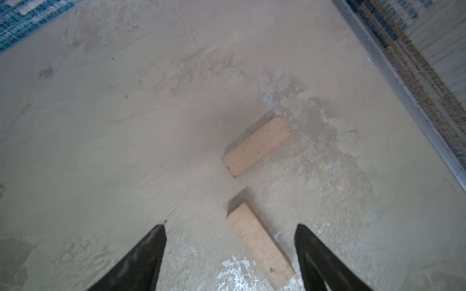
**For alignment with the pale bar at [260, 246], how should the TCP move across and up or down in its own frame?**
Right: 30 millimetres, then down: 64 millimetres

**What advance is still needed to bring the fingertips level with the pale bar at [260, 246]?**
36 millimetres

